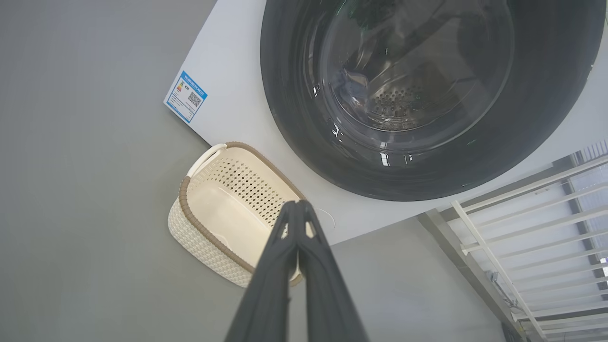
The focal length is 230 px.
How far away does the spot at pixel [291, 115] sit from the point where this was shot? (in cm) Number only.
41.8
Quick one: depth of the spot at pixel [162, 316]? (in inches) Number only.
14.2
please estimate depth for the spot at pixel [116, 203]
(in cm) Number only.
39.1
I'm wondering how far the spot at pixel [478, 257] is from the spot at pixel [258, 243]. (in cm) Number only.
163.5
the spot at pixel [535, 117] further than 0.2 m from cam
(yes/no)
Yes.
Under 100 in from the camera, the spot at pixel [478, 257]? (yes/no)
Yes.
